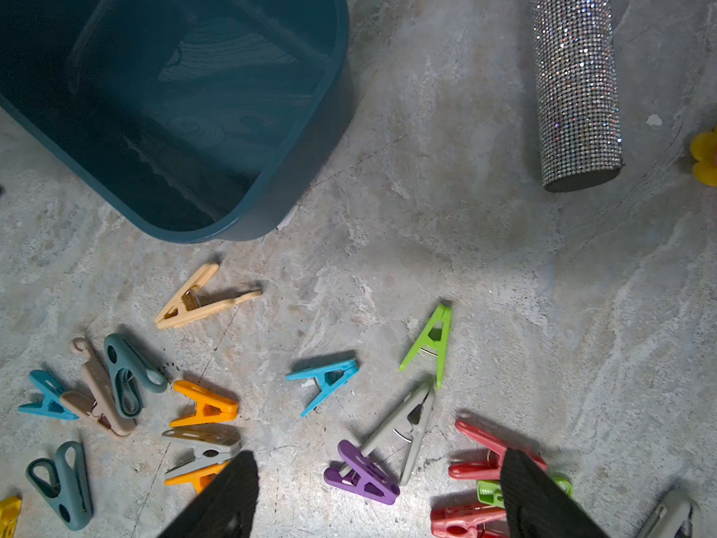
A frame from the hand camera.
<question>If the purple clothespin at (361, 473)'s image x-coordinate (increasing rightward) were mistakenly reported using the glittery cylinder at (575, 89)'s, would the value be too large or too small?
[A] too large
[B] too small</question>
<answer>[A]</answer>
<question>To crop the glittery cylinder at (575, 89) out of the photo while keeping the purple clothespin at (361, 473), which edge should you trim from: top or bottom?
[A] top
[B] bottom</question>
<answer>[A]</answer>
<question>If the glittery cylinder at (575, 89) tows the purple clothespin at (361, 473) behind it, which way is the pair heading in the image, right or left?
[A] left
[B] right</question>
<answer>[B]</answer>
